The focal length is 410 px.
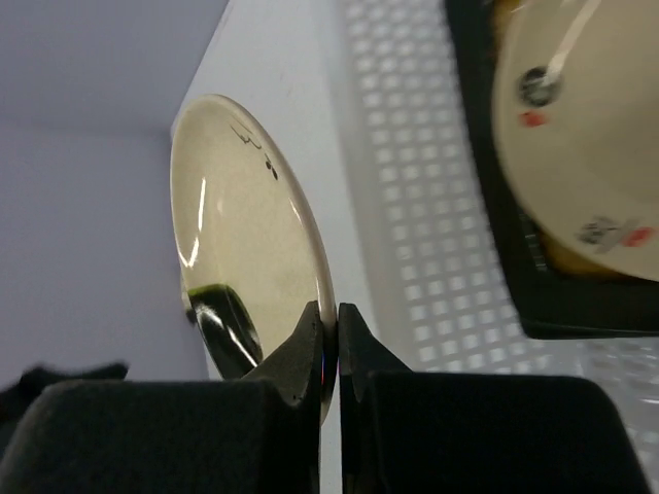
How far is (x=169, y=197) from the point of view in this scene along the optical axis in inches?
39.77

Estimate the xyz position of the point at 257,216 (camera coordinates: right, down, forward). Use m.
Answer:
(-0.035, -0.015, 0.186)

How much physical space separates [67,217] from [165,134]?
292 millimetres

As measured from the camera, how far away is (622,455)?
3.0 centimetres

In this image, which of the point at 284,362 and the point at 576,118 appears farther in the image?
the point at 576,118

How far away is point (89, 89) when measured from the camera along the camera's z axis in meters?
0.668

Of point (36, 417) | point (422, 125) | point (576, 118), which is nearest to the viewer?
point (36, 417)

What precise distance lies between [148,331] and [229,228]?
32.03 inches

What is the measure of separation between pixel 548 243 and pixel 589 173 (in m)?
0.036

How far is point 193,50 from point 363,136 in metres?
0.527

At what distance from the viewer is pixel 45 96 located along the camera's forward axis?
660 mm

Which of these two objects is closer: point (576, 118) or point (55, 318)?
point (576, 118)

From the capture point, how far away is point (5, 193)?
83.9 cm

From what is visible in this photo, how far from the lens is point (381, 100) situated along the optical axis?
25.0 cm

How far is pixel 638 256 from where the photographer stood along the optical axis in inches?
5.84

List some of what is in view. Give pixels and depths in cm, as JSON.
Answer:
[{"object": "cream plate", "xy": [247, 247], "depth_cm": 20.1}]

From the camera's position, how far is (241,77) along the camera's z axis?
1.771 ft

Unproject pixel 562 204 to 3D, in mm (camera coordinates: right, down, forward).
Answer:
(100, -20, 175)
